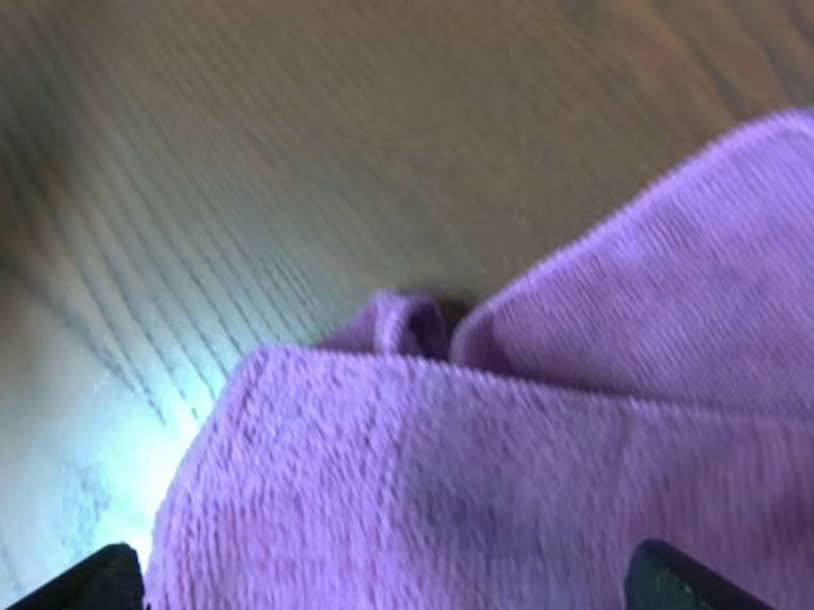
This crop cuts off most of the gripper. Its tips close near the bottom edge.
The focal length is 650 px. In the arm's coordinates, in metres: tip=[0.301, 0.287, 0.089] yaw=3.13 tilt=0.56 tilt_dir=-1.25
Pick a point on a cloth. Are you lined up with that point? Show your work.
Cloth: pixel (731, 389)
Where the gripper would land: (428, 528)
Error right in the image ≈ 0.078 m
Error up in the image ≈ 0.034 m
Image right, in the arm's axes = (cos(yaw), sin(yaw)) = (cos(3.13), sin(3.13)) = (-1.000, 0.012)
Image up, in the arm's axes = (-sin(yaw), cos(yaw)) = (-0.012, -1.000)
Move = error right × image right + error up × image up = 0.078 × (-1.000, 0.012) + 0.034 × (-0.012, -1.000) = (-0.078, -0.033) m
New position = tip + move = (0.301, 0.287) + (-0.078, -0.033) = (0.223, 0.254) m
Distance to move = √((-0.078)² + (-0.033)²) = 0.085 m
Lined up (within 0.02 m)? 0.085 ≥ 0.02, so no
